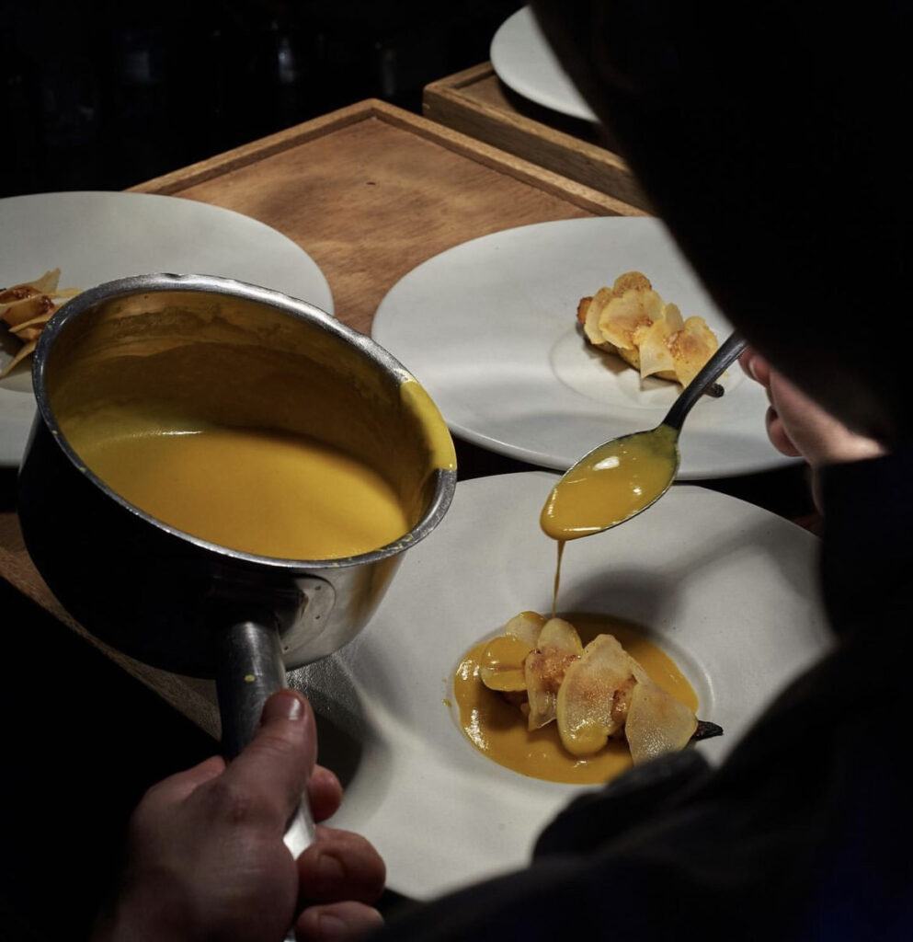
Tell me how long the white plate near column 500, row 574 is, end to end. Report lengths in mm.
around 241 millimetres
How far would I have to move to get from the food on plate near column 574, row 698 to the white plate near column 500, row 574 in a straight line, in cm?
About 10.2 centimetres, straight-line.
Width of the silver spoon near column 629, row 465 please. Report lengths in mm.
I'd say 37 millimetres.
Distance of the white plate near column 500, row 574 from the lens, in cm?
Close to 93.6 centimetres.
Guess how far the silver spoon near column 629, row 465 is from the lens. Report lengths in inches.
About 37.9 inches from the camera.
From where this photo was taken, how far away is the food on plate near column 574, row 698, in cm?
The food on plate near column 574, row 698 sits about 85.2 centimetres away.
